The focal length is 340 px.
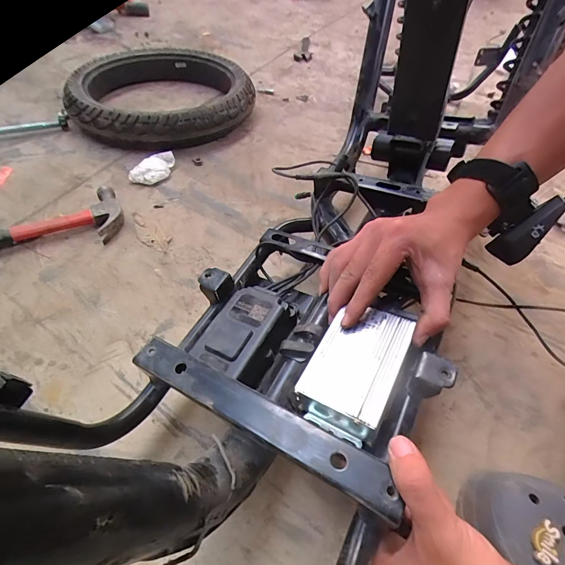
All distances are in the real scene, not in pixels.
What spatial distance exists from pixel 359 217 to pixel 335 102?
17.85 inches

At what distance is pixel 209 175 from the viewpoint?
59.7 cm

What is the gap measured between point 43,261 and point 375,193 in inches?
17.27

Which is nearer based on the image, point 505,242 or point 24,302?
point 505,242

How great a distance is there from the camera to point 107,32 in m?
0.976

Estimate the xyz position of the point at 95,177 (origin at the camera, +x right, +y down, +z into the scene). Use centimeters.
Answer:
(-31.4, -17.7, 56.8)

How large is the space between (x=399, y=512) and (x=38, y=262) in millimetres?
493

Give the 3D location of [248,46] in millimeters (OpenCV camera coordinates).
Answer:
(-105, -728, 1043)

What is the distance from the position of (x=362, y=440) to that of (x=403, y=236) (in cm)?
16.1

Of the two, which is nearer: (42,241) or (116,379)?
(116,379)

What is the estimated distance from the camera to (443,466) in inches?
12.82

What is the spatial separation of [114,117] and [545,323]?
717mm

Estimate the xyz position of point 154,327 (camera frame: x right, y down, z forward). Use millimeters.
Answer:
(-151, 53, 400)

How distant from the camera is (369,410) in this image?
0.242m

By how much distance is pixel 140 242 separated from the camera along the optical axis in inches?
19.04

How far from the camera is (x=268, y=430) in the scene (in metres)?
0.243

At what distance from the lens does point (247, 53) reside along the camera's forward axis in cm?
101.6

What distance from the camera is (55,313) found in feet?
1.329

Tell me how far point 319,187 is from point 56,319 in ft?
1.195

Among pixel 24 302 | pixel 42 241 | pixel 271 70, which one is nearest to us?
pixel 24 302

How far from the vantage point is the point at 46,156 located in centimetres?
58.7

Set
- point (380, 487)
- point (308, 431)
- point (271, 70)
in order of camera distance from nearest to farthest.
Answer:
point (380, 487), point (308, 431), point (271, 70)

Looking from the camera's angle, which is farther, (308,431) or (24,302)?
(24,302)
